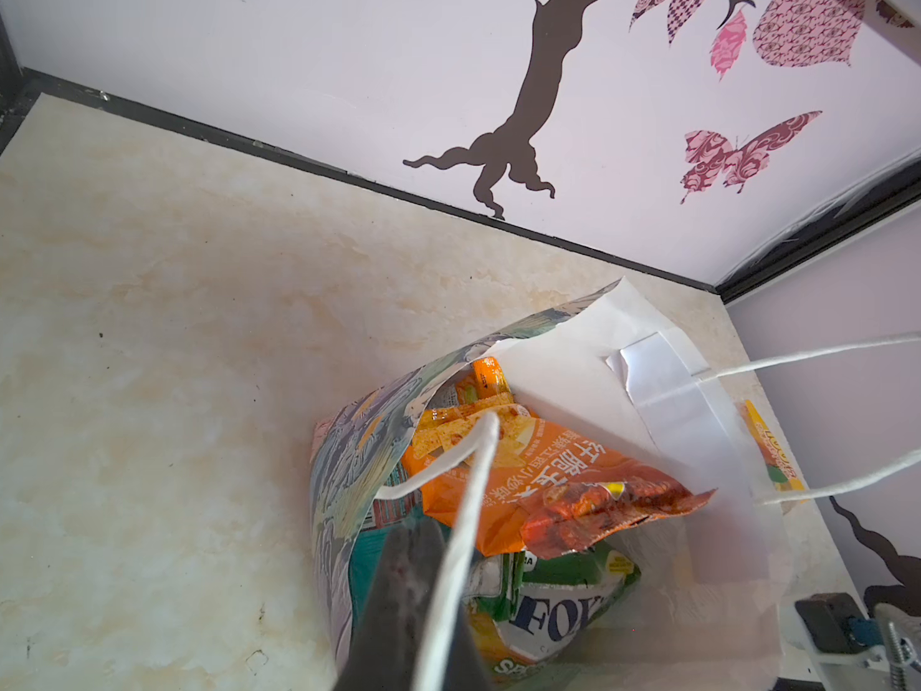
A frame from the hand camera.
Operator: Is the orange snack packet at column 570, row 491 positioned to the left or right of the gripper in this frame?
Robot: Going by the photo, right.
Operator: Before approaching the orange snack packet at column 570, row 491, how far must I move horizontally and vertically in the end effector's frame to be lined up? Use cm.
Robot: The gripper should go 7.8cm right and 7.1cm down.
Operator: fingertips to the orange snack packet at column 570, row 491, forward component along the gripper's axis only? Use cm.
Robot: The orange snack packet at column 570, row 491: 7.9cm.
